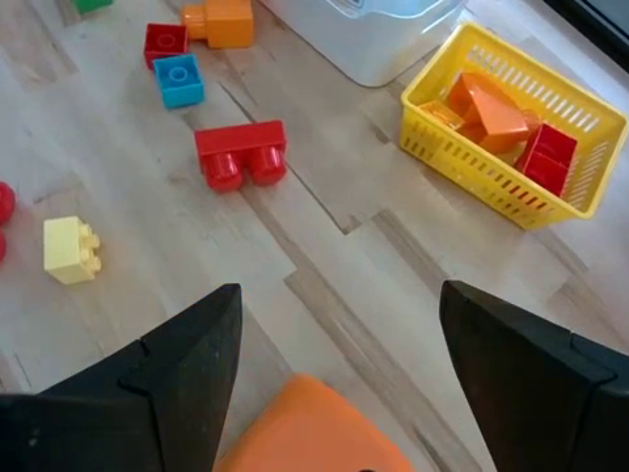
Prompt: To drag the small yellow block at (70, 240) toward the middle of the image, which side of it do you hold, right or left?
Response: Right.

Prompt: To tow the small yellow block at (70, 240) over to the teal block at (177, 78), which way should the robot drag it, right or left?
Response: Right.

